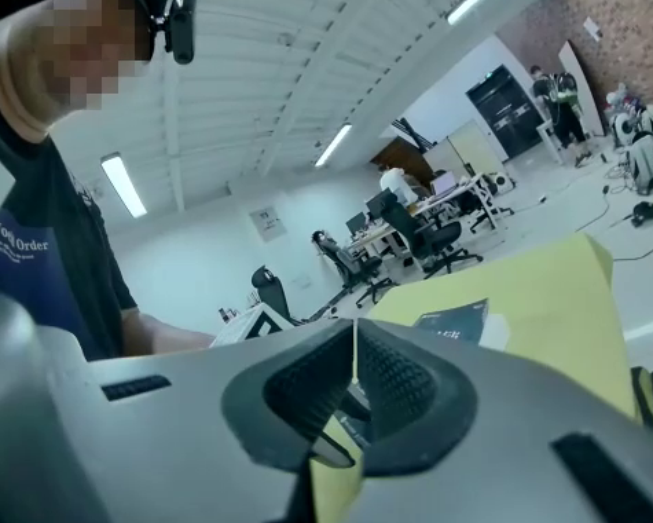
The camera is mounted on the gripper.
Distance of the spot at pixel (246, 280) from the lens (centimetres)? 335.6 cm
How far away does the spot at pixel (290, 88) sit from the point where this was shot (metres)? 2.039 m
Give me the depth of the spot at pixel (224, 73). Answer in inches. 56.0 in
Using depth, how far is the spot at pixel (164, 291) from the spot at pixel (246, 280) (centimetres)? 126.2 cm
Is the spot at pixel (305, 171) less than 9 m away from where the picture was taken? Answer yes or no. Yes
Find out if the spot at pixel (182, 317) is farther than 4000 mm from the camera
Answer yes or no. No
